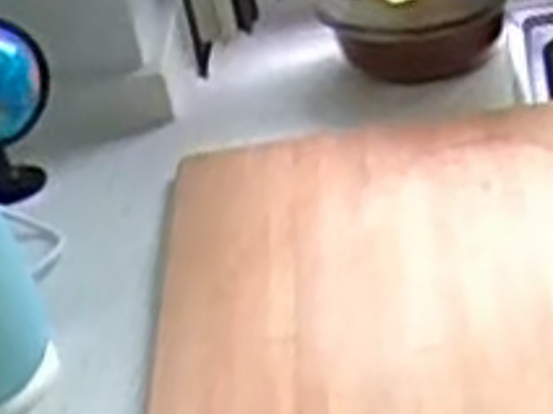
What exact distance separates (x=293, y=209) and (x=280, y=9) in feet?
0.984

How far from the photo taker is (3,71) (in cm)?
145.5

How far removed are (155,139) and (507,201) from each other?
15.90 inches

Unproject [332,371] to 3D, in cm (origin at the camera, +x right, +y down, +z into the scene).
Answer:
(3.8, 11.2, 109.0)

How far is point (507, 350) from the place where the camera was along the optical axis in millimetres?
1114

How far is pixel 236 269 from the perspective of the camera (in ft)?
4.184

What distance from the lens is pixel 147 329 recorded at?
1300mm

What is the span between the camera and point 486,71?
1650 mm

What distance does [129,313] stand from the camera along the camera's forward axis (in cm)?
131.0

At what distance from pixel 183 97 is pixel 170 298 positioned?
1.074 ft

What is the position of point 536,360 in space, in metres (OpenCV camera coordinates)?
(0.180, 0.107, 1.098)

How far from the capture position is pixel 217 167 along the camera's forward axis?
5.004 feet

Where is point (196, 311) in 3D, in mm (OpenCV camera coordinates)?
(-61, 81, 1243)

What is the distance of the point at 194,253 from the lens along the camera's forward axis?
1370 mm

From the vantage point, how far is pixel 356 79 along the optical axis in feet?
5.227
